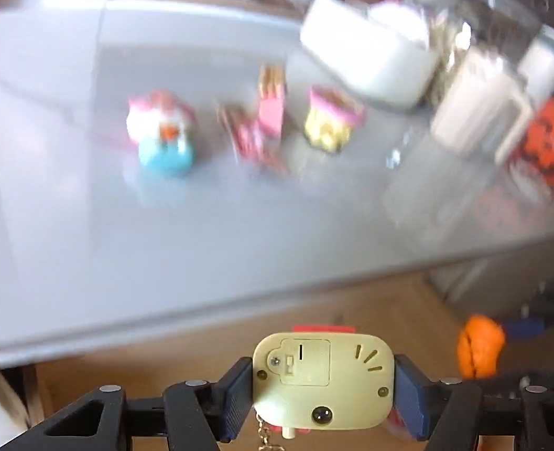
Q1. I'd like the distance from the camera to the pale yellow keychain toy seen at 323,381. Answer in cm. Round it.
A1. 12 cm.

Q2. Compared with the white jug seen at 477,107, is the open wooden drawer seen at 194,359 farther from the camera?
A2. No.

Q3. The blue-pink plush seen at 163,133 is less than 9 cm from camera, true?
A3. No.

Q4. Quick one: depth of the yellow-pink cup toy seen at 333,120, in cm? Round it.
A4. 31 cm.

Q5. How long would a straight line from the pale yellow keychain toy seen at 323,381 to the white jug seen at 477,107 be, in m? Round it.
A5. 0.43 m.

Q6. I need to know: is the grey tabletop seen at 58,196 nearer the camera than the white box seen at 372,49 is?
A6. Yes.

